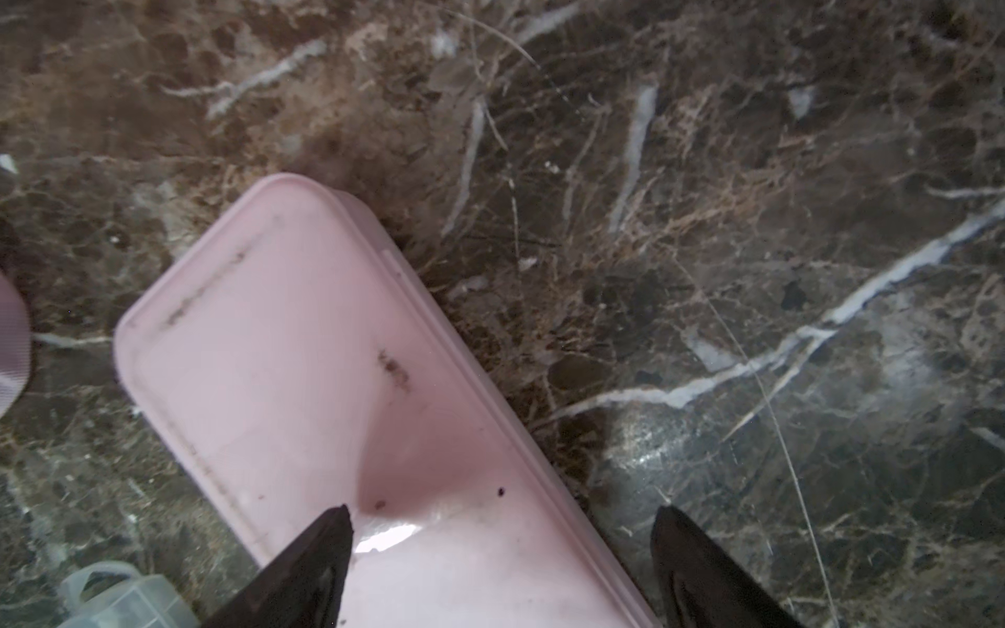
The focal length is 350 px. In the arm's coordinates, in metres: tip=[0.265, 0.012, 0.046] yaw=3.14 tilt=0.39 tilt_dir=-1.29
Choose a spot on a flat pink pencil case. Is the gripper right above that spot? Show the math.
Flat pink pencil case: pixel (299, 354)
Spot straight below the gripper: (498, 502)
Error right in the image ≈ -0.058 m
Error up in the image ≈ 0.042 m
Image right, in the arm's axes = (cos(yaw), sin(yaw)) = (cos(3.14), sin(3.14)) = (-1.000, 0.002)
Image up, in the arm's axes = (-sin(yaw), cos(yaw)) = (-0.002, -1.000)
Move = error right × image right + error up × image up = -0.058 × (-1.000, 0.002) + 0.042 × (-0.002, -1.000) = (0.058, -0.042) m
New position = tip + move = (0.265, 0.012) + (0.058, -0.042) = (0.323, -0.030) m
Length of the move = √(0.058² + (-0.042)²) = 0.072 m
Lined up (within 0.02 m)? 0.072 ≥ 0.02, so no
